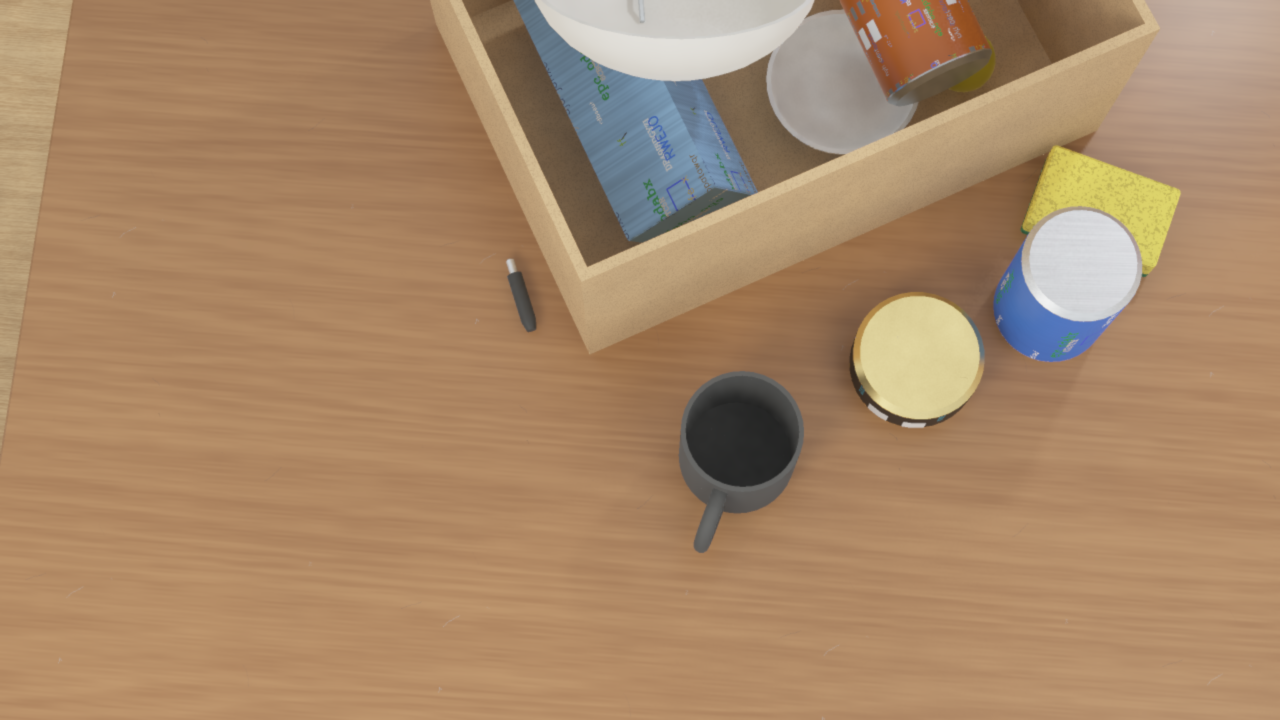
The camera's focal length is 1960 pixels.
Please report the distance between the lens and the can located at [1067, 283]. [feet] Just the number. Answer: 3.9
dist the bowl located at [830, 88] to the mug located at [738, 446]? [feet] Just the number. Answer: 0.8
What depth would a depth sensor at the camera report for point [1083, 100]? [feet] Just the number. Answer: 4.1
Give me the range from the camera to the mug located at [738, 446]. [feet] Just the number. Answer: 4.2
I need to know if the bowl located at [830, 88] is closer than 6 ft to the camera. (yes/no) Answer: yes
So how far away from us is the sponge located at [1108, 194] in this picture? [feet] Just the number. Answer: 4.3
need distance the sponge located at [1108, 194] to the can located at [1067, 283]
[feet] Just the number. Answer: 0.4
Could you check if point [228, 565] is closer to the camera than 2 ft? (yes/no) Answer: no
